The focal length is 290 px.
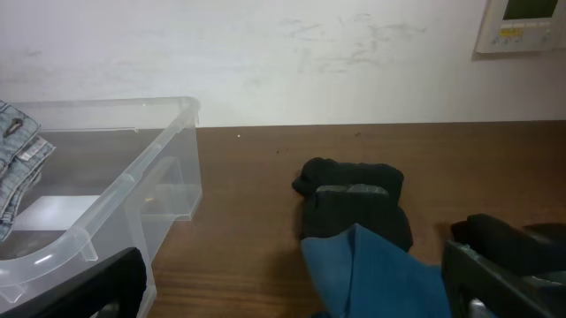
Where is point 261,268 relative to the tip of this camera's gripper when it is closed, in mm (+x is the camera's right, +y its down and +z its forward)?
(-20, 83, 208)

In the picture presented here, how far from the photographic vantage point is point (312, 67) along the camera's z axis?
561mm

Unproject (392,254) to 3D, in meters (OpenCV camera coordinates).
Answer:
(0.084, 0.073, 0.214)

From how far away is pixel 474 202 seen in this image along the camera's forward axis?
1.249ft

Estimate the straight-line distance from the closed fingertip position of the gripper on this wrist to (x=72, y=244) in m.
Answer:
0.16

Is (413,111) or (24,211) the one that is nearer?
(24,211)

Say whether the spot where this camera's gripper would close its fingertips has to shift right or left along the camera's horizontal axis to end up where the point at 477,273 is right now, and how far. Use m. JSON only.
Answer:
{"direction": "right", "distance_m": 0.051}

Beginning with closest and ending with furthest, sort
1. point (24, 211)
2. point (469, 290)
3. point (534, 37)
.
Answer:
point (469, 290), point (24, 211), point (534, 37)

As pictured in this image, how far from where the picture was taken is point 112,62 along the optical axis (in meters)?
0.57

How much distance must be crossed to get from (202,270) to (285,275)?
8.8 cm

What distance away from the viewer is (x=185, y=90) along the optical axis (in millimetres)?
599

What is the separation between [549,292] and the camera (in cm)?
20.8

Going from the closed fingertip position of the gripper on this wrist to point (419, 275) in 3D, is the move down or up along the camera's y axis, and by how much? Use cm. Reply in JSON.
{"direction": "down", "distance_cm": 4.9}

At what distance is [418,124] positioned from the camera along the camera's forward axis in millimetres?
611

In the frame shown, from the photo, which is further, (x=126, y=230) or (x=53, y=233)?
(x=53, y=233)

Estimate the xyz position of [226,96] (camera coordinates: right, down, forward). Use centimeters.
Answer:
(-11.2, -12.8, 60.1)

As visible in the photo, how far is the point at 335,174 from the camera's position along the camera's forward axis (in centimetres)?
39.8

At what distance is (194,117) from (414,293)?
296mm

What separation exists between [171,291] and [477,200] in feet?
1.29

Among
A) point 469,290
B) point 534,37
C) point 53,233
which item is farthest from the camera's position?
point 534,37

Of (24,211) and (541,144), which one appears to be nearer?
(24,211)

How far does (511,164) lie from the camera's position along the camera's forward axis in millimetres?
459

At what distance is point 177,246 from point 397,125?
1.605 feet

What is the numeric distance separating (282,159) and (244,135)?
0.13 metres

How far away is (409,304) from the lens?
0.19 meters

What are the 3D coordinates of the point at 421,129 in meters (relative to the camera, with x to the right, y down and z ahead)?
(0.288, -0.058, 0.584)

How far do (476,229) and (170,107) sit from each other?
0.38m
